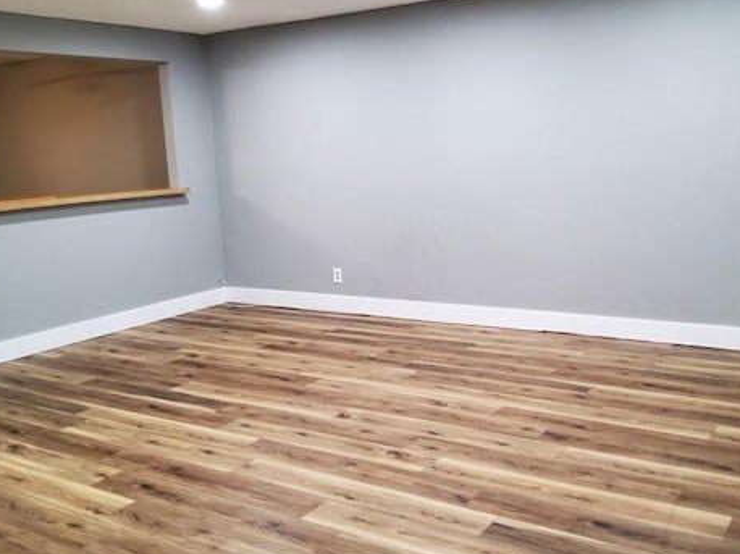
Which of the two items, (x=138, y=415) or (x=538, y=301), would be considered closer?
(x=138, y=415)

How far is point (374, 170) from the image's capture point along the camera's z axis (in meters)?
5.27

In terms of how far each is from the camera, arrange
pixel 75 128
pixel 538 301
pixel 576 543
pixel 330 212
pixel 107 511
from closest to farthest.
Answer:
pixel 576 543
pixel 107 511
pixel 538 301
pixel 330 212
pixel 75 128

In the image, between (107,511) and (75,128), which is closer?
(107,511)

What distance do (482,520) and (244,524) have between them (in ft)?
2.65

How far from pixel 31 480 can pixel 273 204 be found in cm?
320

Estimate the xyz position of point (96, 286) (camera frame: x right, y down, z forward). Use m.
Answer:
(-1.93, 0.07, 5.31)

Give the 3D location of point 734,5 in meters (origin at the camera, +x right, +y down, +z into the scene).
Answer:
(1.95, -1.45, 3.75)

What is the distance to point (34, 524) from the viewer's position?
2.65 m

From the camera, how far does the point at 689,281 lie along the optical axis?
4118mm

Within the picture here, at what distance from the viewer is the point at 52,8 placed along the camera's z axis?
4.62m

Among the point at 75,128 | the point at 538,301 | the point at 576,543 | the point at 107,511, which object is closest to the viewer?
the point at 576,543

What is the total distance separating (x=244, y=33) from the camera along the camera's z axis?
570cm

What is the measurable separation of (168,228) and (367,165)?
1674 mm

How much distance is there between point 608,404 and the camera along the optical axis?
133 inches

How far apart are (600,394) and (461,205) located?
6.01 ft

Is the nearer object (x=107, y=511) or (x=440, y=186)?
(x=107, y=511)

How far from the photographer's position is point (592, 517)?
2.39m

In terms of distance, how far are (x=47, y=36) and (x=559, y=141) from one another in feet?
11.1

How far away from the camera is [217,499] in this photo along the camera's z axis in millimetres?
2733

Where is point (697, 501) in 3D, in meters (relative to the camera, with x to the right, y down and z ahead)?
(1.12, 0.77, 2.43)

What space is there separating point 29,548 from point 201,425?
1.07 meters

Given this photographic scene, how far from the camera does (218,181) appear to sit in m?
6.14
